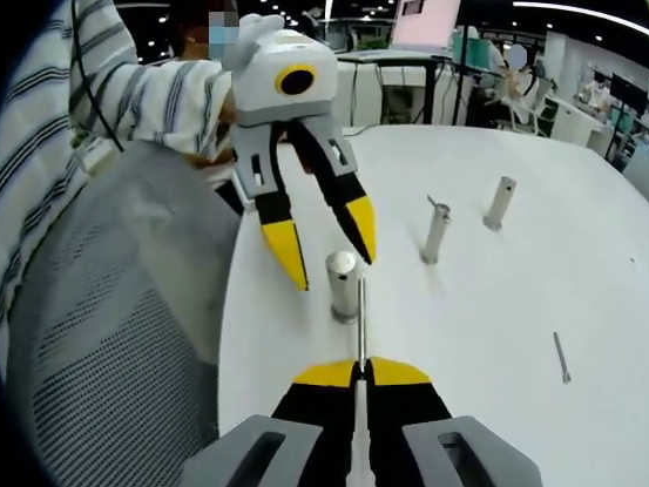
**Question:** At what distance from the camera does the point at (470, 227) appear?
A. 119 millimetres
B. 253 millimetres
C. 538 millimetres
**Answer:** B.

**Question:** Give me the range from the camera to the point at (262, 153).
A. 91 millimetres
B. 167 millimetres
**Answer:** B.

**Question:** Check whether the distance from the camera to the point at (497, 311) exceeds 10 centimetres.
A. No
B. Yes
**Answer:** B.

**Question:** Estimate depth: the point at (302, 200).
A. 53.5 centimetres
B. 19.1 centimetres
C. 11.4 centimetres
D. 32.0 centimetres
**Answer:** D.

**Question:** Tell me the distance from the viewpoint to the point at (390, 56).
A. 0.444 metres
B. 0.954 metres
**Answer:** A.

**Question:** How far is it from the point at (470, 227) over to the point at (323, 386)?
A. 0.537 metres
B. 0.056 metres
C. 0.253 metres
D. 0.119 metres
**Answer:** C.

